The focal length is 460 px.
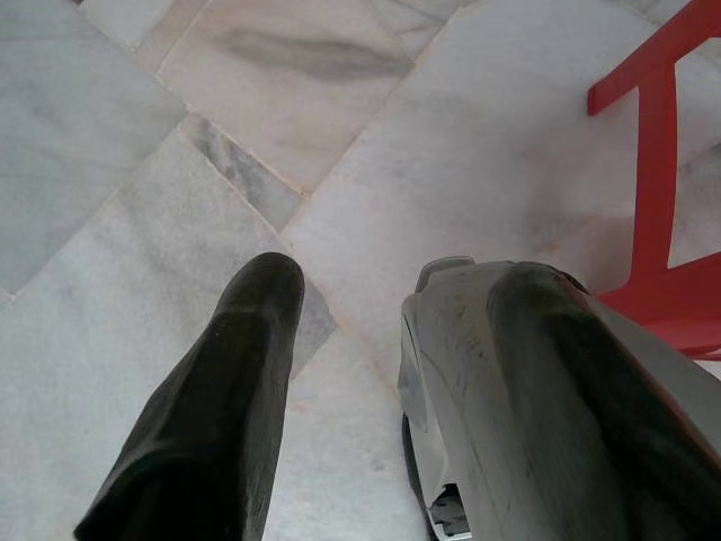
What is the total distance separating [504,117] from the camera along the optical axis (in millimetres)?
561

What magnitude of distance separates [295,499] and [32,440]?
31.8 cm

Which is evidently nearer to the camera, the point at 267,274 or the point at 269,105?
the point at 267,274

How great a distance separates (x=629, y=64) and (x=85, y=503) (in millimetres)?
771

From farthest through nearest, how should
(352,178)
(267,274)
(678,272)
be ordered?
1. (352,178)
2. (678,272)
3. (267,274)

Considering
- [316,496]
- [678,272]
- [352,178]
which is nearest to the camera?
[678,272]

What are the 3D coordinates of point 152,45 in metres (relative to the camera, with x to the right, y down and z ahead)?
(-0.287, -0.303, 0.598)

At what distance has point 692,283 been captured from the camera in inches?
13.45

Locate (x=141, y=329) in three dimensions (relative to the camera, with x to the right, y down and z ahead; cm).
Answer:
(-27.0, 6.8, 53.9)

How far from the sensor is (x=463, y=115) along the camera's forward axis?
1.851 ft

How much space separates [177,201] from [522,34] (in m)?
0.488

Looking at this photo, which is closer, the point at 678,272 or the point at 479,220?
the point at 678,272

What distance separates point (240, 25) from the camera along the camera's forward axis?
23.50 inches

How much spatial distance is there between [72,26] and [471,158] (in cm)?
56.6

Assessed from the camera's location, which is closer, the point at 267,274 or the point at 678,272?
the point at 267,274

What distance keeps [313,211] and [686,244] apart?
1.446 ft

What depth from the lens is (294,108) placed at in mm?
575

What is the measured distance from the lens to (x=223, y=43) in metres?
0.594

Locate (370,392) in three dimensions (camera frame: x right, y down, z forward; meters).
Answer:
(0.003, 0.136, 0.513)

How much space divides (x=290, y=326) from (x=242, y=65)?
23.27 inches

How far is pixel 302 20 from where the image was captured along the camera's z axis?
59.5 centimetres

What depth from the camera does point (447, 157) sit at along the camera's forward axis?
55.6 cm

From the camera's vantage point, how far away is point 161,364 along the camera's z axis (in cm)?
53.1
